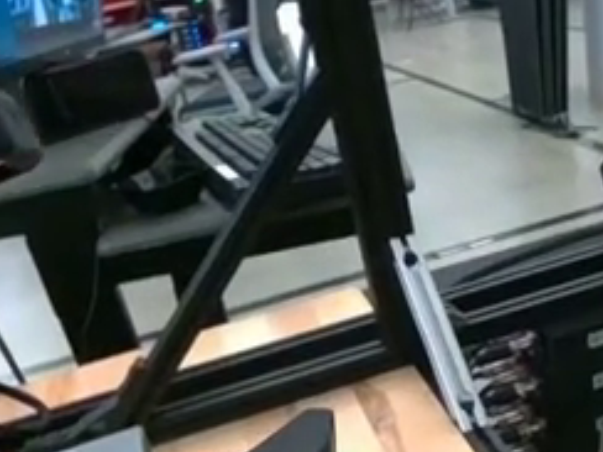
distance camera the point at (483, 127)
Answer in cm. The camera is 409.1cm from the point at (483, 127).
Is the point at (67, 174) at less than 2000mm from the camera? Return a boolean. true
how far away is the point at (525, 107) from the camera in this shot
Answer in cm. Roughly 394.7cm.
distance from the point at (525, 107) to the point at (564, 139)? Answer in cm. Straight line: 38.6cm.
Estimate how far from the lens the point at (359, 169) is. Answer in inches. I'd say 22.3in.
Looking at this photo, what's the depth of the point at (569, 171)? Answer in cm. 324.0cm.
